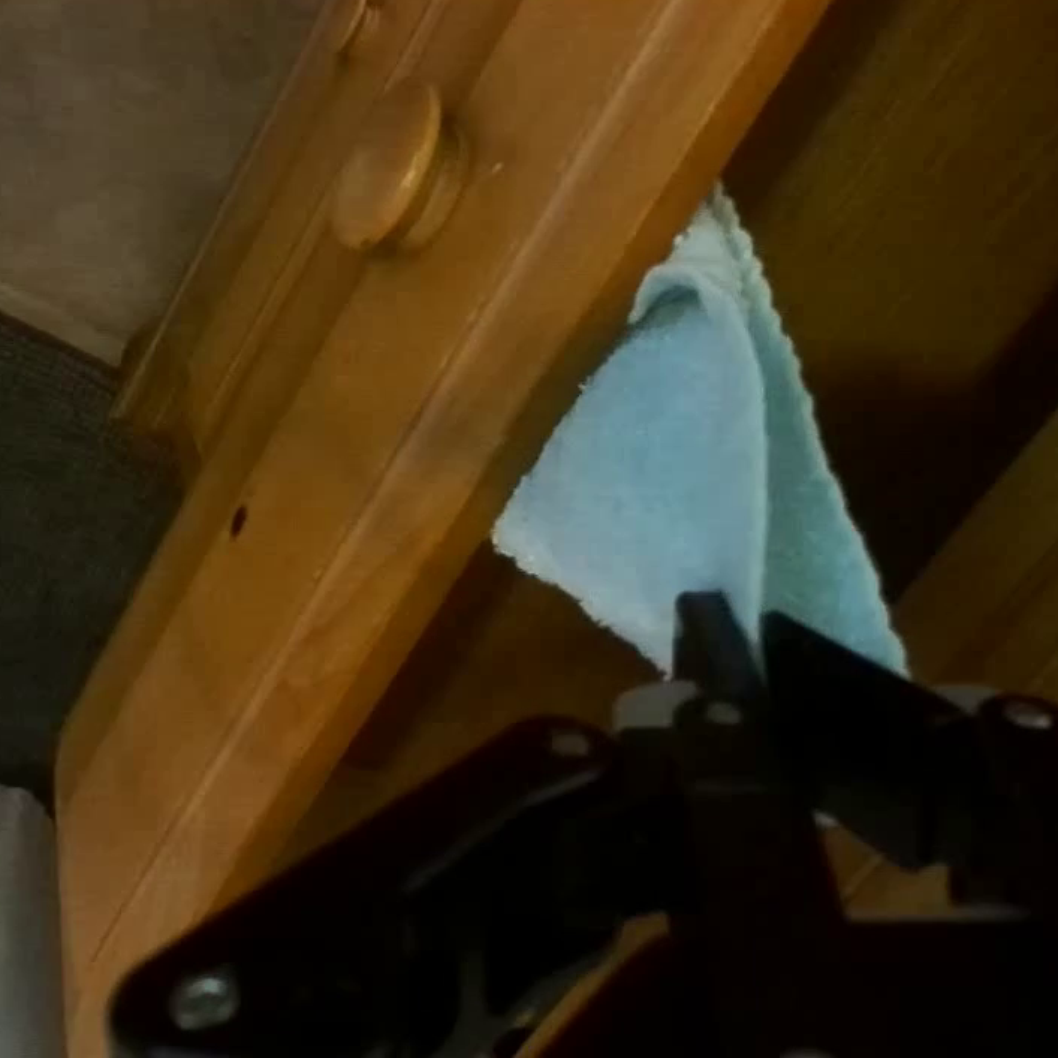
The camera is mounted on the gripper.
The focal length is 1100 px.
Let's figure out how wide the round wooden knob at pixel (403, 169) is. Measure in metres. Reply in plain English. Side to side, the width of the round wooden knob at pixel (403, 169) is about 0.029m.
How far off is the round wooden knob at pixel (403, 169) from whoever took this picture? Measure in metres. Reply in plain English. The distance from the camera to the round wooden knob at pixel (403, 169) comes out to 0.259m.
